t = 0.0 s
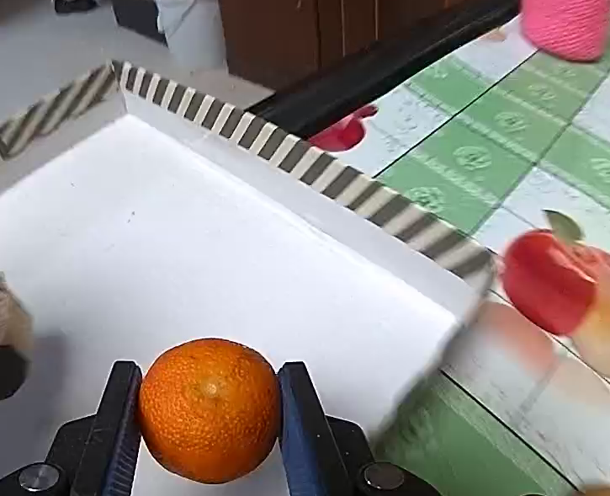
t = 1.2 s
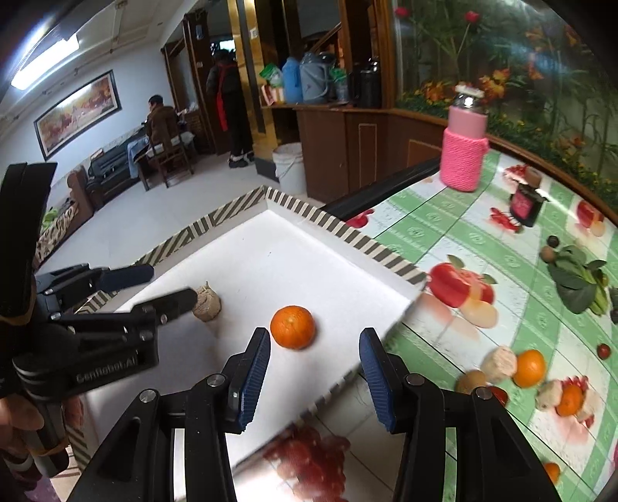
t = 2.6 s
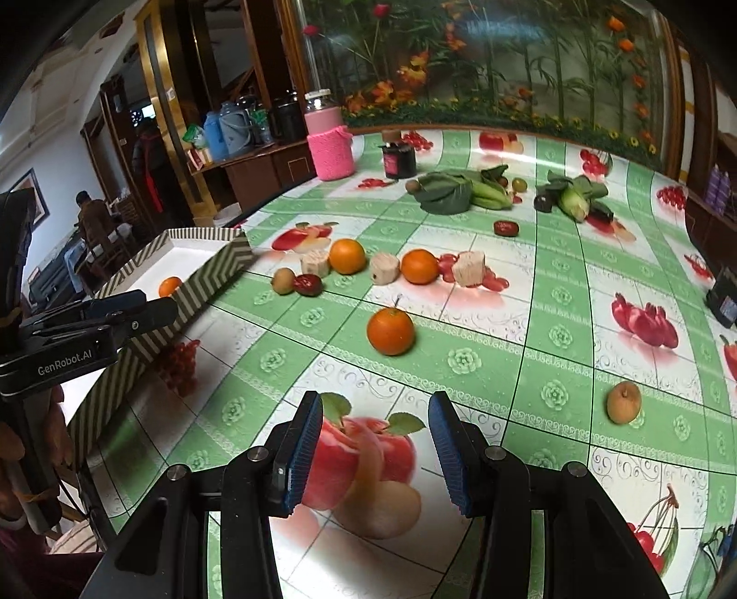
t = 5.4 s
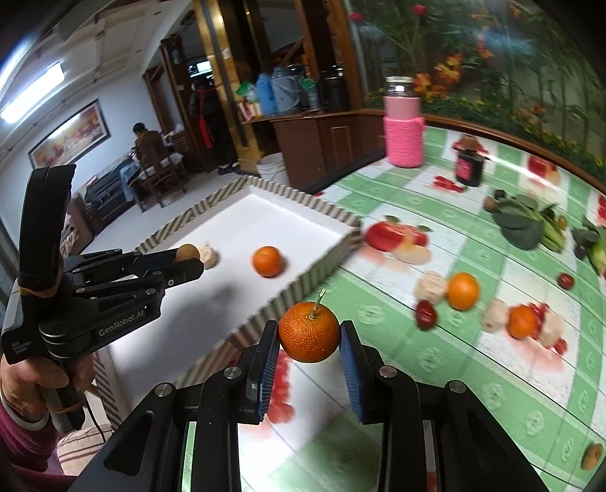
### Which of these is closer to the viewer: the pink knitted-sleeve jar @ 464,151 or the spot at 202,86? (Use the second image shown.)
The pink knitted-sleeve jar @ 464,151.

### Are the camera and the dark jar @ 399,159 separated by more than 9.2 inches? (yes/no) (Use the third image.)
Yes.

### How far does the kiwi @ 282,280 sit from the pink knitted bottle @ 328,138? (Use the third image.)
About 13.7 inches.

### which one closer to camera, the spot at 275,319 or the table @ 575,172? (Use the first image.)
The spot at 275,319.

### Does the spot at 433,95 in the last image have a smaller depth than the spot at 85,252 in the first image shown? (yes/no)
No.

